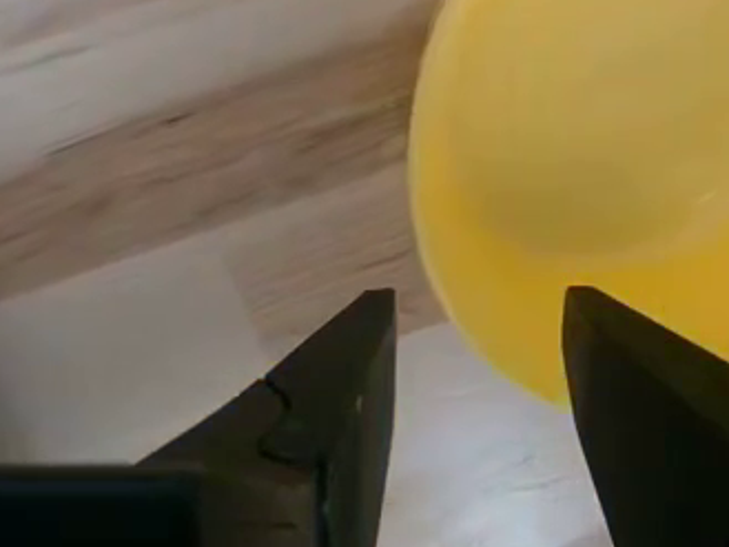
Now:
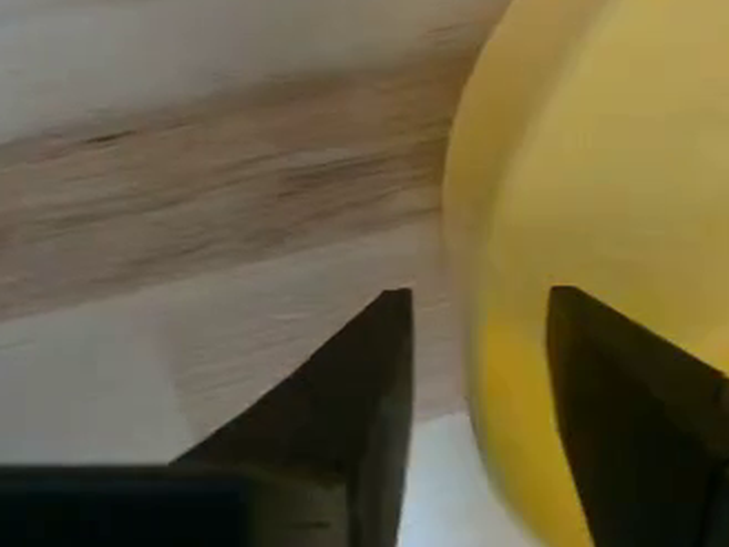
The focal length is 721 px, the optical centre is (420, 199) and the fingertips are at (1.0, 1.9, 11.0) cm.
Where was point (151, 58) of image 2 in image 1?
[198, 58]
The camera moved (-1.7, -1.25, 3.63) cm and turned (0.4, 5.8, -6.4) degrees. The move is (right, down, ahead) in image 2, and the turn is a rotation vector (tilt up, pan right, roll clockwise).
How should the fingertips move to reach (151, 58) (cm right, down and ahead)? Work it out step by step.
In image 1: (198, 58)
Lens distortion: small
Without the rotation = (198, 58) rotated by (-0.4, -5.8, 6.4) degrees = (134, 29)
Disparity in y = 29 - 58 = -29 px
Pixels from centre = 29 - 199 = -170 px
Depth = (focal length * move down - pixels from centre * move ahead) / disparity = (721 * (-1.25) - (-170) * 3.63) / (-29) = (-901.25 - (-617.1)) / (-29) = -284.15 / (-29) = 9.8 cm
Right of the camera = (x - centre x) * depth / focal length = (151 - 420) * 9.8 / 721 = -3.7 cm
Down from the camera = (y - centre y) * depth / focal length = (58 - 199) * 9.8 / 721 = -1.9 cm
Offset = (right, down, depth) - fingertips = (-3.7, -1.9, 9.8) - (1.0, 1.9, 11.0) = (-4.7, -3.8, -1.2) cm
Would the fingertips close on that exact spot? no
